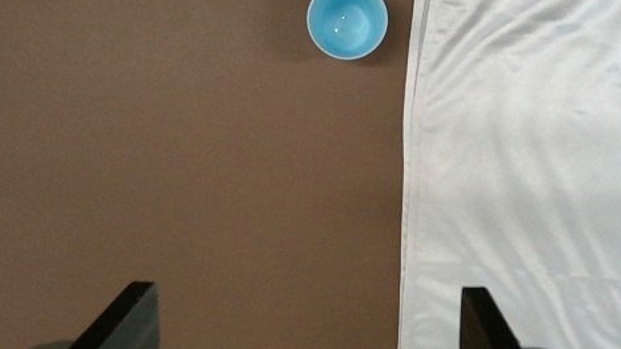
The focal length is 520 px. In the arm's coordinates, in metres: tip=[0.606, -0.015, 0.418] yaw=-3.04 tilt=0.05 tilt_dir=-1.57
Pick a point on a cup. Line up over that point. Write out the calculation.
Cup: at (348, 19)
Where the gripper would land: (332, 155)
Offset right in the image ~ 0.020 m
Offset up in the image ~ 0.152 m
Image right, in the arm's axes = (cos(yaw), sin(yaw)) = (cos(-3.04), sin(-3.04)) = (-0.995, -0.101)
Image up, in the arm's axes = (-sin(yaw), cos(yaw)) = (0.101, -0.995)
Move = offset right * image right + offset up * image up = 0.020 * (-0.995, -0.101) + 0.152 * (0.101, -0.995) = (-0.005, -0.153) m
Target = tip + move = (0.606, -0.015) + (-0.005, -0.153) = (0.601, -0.168) m
Distance to move = sqrt((-0.005)**2 + (-0.153)**2) = 0.153 m
Already lined up (within 0.02 m)? 0.153 >= 0.02, so no
